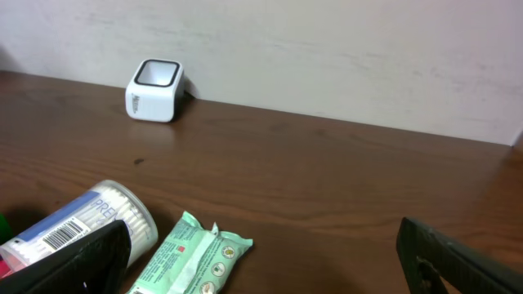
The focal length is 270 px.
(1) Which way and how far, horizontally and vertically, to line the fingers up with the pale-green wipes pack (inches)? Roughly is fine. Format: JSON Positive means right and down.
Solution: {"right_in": -2, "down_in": 5}
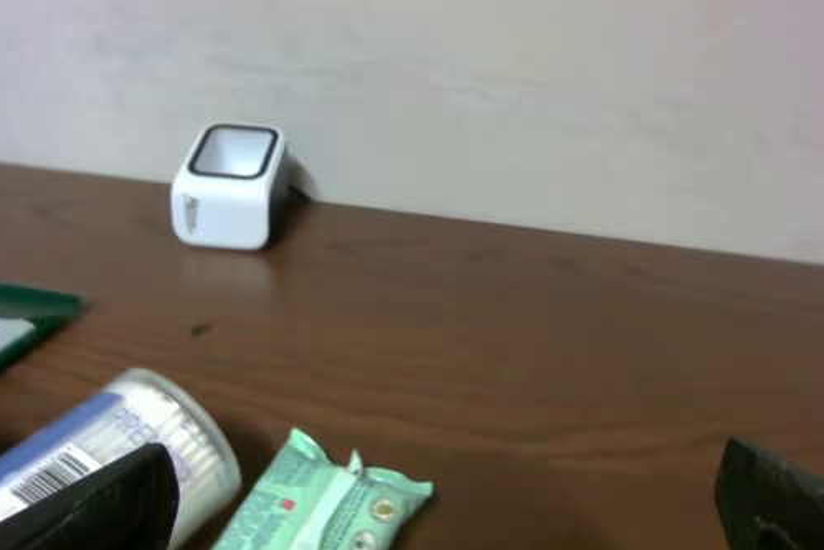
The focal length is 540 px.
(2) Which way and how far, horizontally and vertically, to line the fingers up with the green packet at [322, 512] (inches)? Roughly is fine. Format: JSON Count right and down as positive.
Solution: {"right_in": -2, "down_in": 5}
